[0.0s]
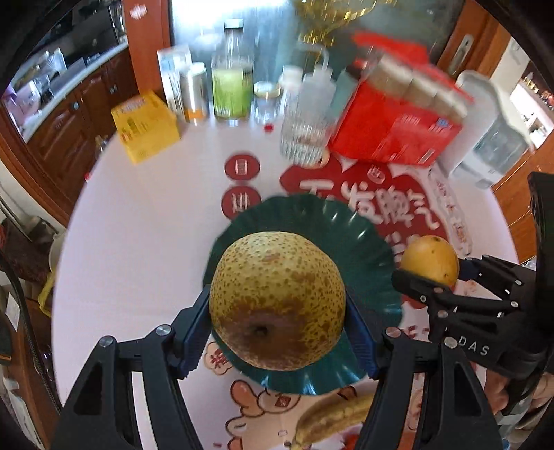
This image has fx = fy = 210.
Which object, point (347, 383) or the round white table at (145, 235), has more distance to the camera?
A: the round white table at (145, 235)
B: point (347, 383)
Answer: A
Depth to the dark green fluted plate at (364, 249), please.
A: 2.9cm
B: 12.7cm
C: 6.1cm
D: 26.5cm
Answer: D
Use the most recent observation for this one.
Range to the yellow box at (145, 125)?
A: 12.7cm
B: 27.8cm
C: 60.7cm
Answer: B
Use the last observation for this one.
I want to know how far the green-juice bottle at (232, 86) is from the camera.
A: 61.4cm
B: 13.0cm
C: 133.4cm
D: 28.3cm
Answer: D
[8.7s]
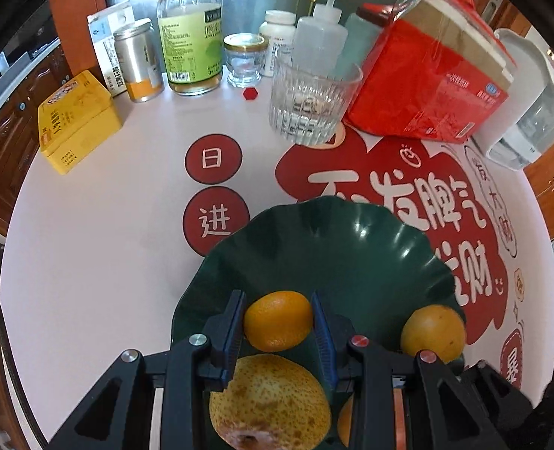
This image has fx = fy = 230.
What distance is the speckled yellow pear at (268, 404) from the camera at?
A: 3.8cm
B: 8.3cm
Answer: B
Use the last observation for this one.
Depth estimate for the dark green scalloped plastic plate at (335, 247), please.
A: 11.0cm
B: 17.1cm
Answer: B
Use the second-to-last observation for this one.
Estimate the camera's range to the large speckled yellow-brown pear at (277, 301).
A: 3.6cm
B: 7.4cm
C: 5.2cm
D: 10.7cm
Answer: B
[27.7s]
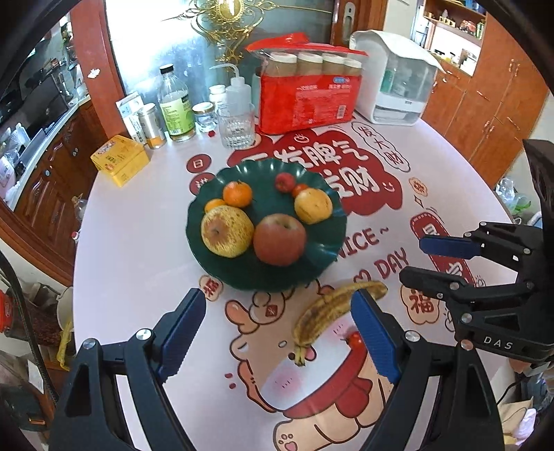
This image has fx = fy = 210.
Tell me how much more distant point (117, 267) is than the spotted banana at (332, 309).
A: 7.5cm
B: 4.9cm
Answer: B
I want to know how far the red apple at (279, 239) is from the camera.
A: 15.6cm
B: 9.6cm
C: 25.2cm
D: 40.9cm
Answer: C
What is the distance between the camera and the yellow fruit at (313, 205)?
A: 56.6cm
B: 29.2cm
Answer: B
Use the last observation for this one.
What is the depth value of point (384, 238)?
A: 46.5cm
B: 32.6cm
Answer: B
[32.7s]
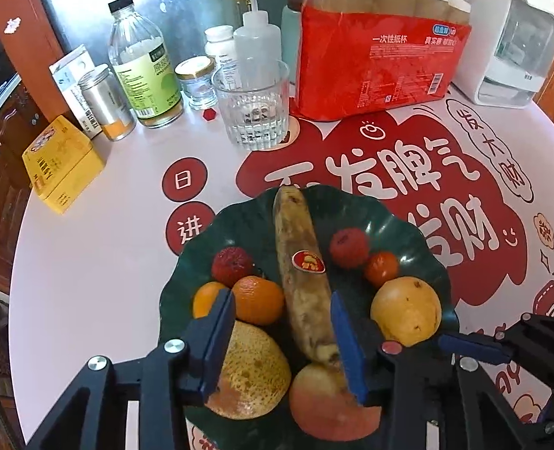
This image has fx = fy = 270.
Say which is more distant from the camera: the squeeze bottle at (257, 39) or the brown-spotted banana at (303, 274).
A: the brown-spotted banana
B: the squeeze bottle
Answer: B
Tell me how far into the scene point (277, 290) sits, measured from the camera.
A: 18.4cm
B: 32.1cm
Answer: A
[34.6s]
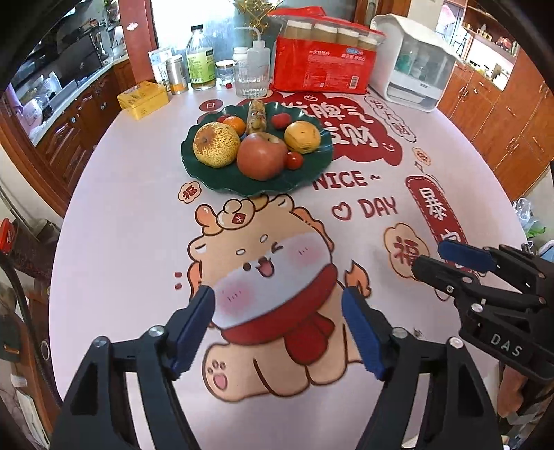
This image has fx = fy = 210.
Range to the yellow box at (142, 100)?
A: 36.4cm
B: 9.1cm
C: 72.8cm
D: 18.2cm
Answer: A
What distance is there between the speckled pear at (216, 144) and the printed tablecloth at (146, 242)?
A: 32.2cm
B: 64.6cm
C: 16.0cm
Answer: C
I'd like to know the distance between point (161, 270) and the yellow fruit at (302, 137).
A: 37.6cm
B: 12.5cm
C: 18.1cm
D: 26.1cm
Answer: D
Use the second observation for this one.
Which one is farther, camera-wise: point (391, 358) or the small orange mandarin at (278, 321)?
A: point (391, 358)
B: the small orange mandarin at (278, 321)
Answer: B
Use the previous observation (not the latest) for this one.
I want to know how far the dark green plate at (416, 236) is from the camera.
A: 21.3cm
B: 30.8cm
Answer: A
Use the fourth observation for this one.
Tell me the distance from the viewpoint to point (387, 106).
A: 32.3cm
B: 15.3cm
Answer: A
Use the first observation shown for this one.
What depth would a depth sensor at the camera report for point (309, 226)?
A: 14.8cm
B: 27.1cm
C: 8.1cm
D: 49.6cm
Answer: B
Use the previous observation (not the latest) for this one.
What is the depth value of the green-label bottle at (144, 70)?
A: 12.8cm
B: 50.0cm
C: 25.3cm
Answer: C
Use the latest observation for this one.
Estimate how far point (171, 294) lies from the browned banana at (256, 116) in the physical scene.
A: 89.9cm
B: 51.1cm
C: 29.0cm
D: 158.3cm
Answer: C
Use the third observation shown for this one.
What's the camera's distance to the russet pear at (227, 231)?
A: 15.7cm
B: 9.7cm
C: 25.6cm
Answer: C
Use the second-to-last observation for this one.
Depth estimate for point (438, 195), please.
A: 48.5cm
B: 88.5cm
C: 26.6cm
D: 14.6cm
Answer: C
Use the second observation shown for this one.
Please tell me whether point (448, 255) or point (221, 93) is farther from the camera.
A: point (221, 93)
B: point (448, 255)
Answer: A
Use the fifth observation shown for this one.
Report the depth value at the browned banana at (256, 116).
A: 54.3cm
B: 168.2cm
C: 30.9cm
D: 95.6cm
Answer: C
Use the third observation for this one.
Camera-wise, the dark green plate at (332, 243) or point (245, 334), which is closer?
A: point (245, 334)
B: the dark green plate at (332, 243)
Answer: A
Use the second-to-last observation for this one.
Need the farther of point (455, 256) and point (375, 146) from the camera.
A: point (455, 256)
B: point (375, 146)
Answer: B
